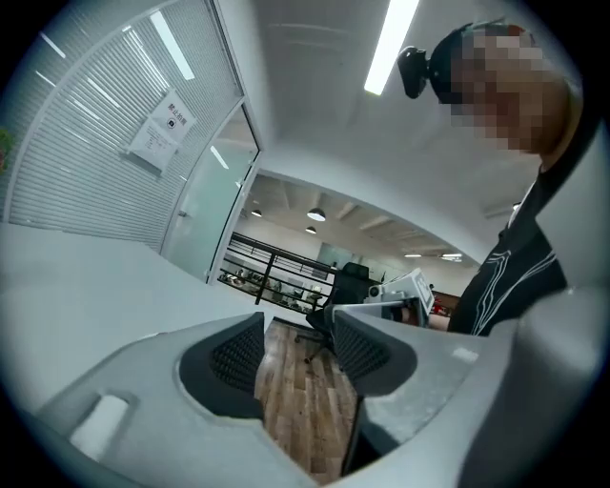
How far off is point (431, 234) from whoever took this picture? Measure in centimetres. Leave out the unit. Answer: 215.6
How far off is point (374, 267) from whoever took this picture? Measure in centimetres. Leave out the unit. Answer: 432.2
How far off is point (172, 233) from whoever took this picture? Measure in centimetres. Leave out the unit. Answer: 98.0
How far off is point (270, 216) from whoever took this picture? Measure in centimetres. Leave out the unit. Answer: 445.7
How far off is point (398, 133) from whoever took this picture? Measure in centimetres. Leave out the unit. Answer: 194.9
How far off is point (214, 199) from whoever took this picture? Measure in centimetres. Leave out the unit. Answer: 154.5
